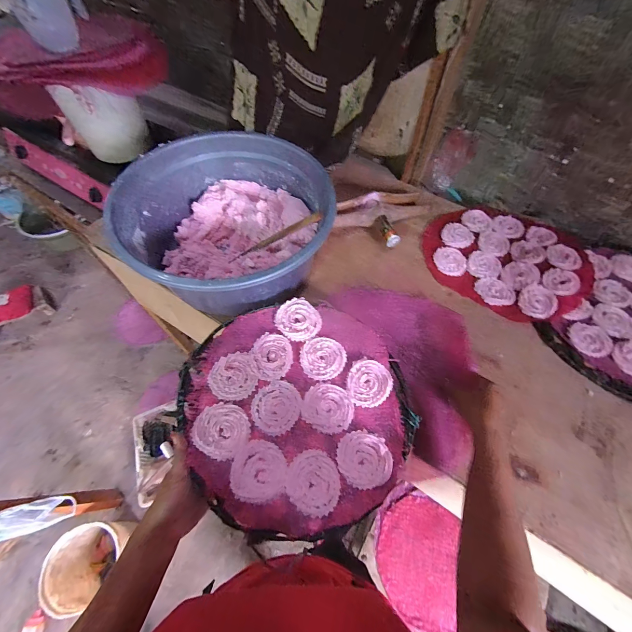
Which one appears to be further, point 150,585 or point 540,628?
point 150,585

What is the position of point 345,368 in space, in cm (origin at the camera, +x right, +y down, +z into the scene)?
(4.9, 8.8, 49.7)

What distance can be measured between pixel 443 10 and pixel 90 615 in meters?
1.098

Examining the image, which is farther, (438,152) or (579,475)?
(438,152)

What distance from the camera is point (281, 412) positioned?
445mm

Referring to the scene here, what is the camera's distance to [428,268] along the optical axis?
2.295 ft

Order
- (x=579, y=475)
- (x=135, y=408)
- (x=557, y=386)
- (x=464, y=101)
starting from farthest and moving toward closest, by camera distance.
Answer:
(x=135, y=408)
(x=464, y=101)
(x=557, y=386)
(x=579, y=475)

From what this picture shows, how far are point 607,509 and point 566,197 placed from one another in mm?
750

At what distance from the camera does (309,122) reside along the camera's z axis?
800 millimetres

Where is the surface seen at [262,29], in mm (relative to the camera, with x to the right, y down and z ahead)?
(-128, -691, 712)

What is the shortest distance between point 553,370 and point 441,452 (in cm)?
29.3

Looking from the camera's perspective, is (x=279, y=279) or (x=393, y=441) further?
(x=279, y=279)

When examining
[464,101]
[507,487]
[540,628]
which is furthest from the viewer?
[464,101]

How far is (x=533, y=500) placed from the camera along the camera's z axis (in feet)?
1.507

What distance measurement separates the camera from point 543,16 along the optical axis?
61.3 centimetres

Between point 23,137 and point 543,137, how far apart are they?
1.666 m

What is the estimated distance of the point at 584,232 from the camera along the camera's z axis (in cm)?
84.0

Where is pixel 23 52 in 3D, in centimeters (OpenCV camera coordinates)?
(-82.0, -73.7, 82.6)

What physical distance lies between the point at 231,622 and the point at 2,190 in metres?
2.798

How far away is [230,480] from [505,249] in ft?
2.532

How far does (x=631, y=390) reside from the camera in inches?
21.56

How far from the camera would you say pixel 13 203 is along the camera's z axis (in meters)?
1.965

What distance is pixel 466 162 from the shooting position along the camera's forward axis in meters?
0.887
